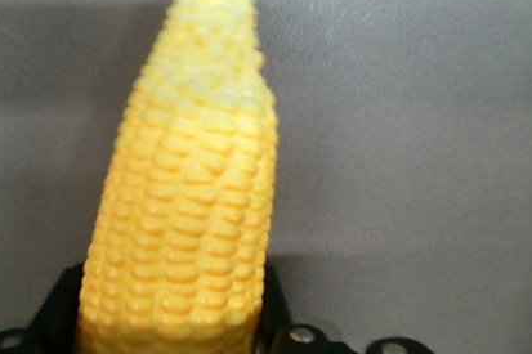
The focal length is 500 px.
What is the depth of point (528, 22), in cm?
14.5
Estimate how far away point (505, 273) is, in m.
0.158
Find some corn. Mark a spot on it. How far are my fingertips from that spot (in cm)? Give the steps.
Where the fingertips would meet: pixel (169, 290), depth ≈ 16.4 cm
Corn: pixel (171, 283), depth ≈ 11.3 cm
Ahead = object depth - fingertip depth = 11.3 - 16.4 = -5.1 cm
Right of the fingertips ≈ 0.4 cm
Down from the fingertips ≈ -2.0 cm
Distance = sqrt(ahead^2 + right^2 + down^2) = sqrt((-5.1)^2 + 0.4^2 + (-2.0)^2) = 5.5 cm
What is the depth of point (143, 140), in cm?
11.5
